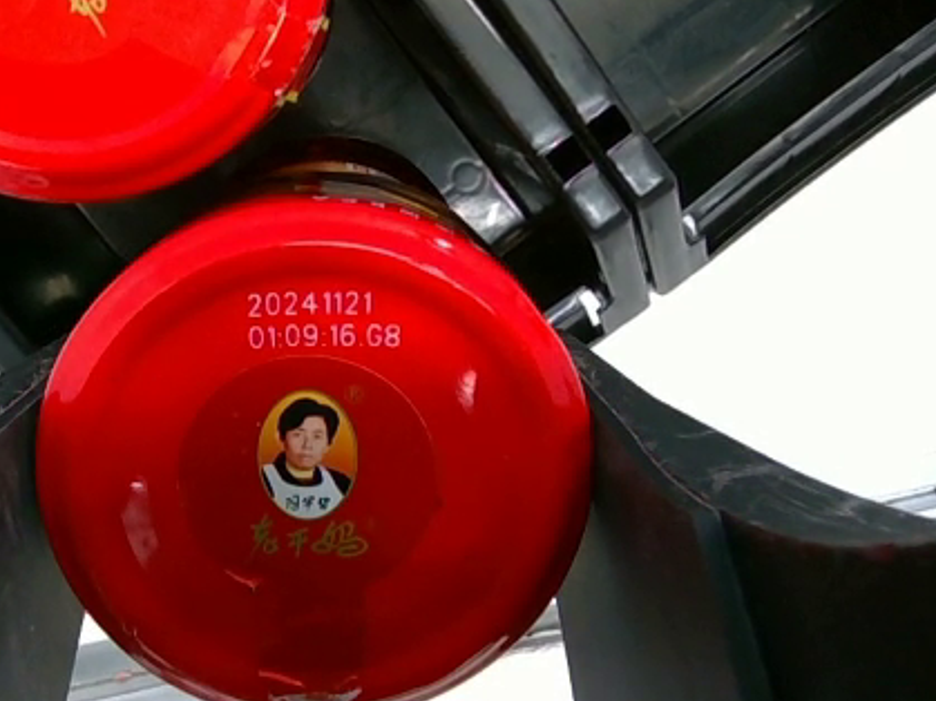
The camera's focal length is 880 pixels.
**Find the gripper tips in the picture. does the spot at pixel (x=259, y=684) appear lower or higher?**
Lower

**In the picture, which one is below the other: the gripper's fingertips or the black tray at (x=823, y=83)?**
The gripper's fingertips

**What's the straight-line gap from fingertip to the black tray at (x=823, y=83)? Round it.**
Approximately 14 cm

